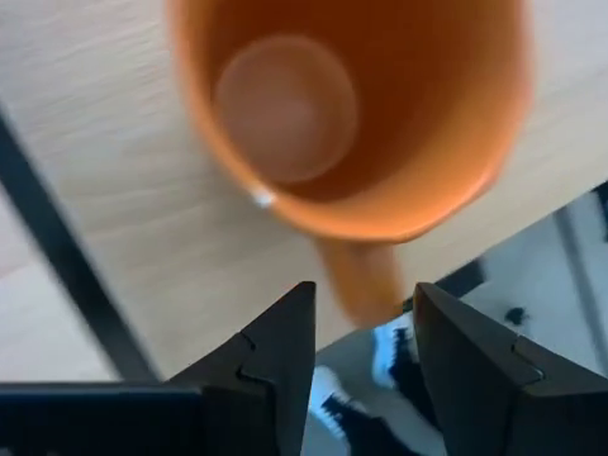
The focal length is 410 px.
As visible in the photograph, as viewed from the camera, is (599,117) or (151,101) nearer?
(151,101)

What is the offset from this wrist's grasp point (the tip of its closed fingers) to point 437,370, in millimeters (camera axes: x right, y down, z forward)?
(10, 11, -23)

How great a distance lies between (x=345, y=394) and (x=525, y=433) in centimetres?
135.7

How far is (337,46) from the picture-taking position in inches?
7.55

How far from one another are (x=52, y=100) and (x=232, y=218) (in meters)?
0.086

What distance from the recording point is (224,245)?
19.6cm

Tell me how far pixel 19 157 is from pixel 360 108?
14.7 centimetres

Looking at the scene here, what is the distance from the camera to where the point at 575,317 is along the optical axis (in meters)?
1.603

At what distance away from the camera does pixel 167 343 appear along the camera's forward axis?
0.195 meters

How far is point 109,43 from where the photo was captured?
0.576 ft

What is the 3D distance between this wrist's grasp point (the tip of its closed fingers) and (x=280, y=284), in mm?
102

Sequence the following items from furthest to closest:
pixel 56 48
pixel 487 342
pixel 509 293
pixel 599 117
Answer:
pixel 509 293, pixel 599 117, pixel 56 48, pixel 487 342

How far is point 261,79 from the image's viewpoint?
19.2 cm

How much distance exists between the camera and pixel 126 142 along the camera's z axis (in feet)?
0.594

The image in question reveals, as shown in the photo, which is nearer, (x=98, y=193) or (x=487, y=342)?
(x=487, y=342)

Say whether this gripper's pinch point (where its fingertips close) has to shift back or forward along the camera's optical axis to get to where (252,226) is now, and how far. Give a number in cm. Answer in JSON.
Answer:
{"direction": "forward", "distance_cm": 9.0}

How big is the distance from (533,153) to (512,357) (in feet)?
0.683

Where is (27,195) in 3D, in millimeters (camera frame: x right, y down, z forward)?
(-112, -13, 175)

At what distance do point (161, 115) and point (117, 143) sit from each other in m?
0.022

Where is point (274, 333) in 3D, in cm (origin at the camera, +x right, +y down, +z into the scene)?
(-0.5, 1.9, 7.5)

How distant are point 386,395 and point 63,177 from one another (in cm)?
136.4

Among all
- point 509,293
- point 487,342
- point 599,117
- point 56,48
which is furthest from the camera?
point 509,293

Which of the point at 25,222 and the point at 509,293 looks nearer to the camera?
the point at 25,222

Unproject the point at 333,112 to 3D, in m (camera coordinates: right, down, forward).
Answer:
(0.015, -0.057, 0.200)

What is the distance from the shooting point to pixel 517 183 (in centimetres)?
23.3

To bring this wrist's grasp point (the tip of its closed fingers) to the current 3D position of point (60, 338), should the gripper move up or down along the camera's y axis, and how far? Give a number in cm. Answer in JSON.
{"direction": "down", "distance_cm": 6.3}

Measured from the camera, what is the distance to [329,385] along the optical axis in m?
1.257
